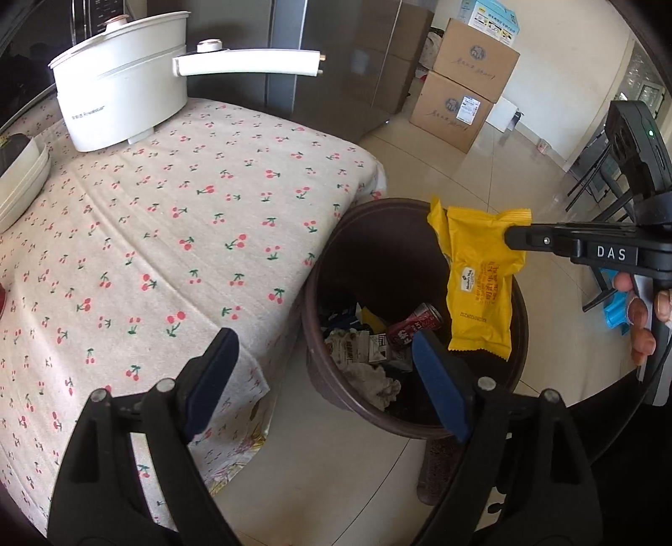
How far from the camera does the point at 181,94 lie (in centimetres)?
28.7

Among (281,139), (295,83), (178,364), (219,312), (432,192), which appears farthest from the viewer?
(432,192)

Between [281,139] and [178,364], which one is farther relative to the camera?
[281,139]

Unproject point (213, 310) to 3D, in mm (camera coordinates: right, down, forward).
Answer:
(-72, 29, 154)

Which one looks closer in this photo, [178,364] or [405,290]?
[178,364]

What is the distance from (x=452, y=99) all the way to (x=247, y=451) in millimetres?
1312

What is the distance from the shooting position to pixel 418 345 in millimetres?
103

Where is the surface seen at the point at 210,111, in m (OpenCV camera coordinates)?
(-0.176, -0.235, 0.319)

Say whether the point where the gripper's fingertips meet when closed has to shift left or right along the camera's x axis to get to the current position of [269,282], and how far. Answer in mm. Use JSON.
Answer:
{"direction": "left", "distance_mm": 37}

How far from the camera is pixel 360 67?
497 mm

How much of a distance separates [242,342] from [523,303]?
0.983 feet

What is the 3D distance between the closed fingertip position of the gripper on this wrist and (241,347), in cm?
5.6

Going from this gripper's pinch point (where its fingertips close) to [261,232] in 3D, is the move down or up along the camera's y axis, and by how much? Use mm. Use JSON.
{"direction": "up", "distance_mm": 60}

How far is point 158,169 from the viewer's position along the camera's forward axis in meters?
0.230

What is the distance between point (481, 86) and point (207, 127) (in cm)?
110.9

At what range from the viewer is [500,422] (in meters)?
0.049

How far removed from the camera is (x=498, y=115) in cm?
139.5

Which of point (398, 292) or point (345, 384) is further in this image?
point (398, 292)

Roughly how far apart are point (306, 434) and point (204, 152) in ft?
1.482

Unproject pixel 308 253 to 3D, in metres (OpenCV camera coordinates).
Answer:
(-0.012, -0.008, 0.193)

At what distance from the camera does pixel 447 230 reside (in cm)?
20.8

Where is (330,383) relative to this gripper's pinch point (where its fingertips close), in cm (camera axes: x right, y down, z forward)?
(0.5, 5.3, 4.7)

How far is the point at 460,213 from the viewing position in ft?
0.633

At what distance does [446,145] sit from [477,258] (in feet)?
3.524

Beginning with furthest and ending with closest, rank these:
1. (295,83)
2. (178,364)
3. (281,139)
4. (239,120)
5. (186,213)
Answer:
(295,83) → (239,120) → (281,139) → (186,213) → (178,364)

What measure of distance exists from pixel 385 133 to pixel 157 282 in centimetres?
101.1

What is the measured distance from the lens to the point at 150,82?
213 mm
